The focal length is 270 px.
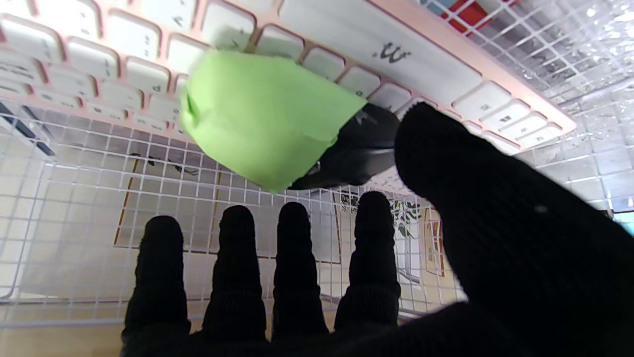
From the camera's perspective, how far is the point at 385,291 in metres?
0.121

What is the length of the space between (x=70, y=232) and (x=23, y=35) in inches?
11.64

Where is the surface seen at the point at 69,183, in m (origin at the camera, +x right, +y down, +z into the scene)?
(-0.288, 0.003, 0.325)

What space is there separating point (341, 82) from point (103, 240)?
0.350 meters

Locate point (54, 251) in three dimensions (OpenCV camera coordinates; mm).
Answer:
(-284, 79, 301)

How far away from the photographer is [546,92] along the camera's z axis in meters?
0.178

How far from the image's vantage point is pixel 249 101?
9.7cm

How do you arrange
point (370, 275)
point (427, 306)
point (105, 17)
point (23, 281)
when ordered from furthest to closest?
point (427, 306) > point (23, 281) > point (370, 275) > point (105, 17)

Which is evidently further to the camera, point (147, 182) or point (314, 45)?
point (147, 182)

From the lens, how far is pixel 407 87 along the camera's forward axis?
0.123 metres

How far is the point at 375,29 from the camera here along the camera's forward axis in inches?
3.81

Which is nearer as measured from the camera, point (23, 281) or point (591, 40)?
point (591, 40)

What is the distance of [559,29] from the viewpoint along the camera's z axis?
13.3 centimetres

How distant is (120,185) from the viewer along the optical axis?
13.84 inches

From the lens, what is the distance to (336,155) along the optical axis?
11.4 centimetres

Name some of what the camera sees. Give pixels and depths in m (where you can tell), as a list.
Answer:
- mouse (360,148)
- keyboard (396,55): 0.107 m

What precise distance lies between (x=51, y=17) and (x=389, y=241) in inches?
6.49

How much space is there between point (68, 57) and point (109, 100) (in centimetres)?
2.8
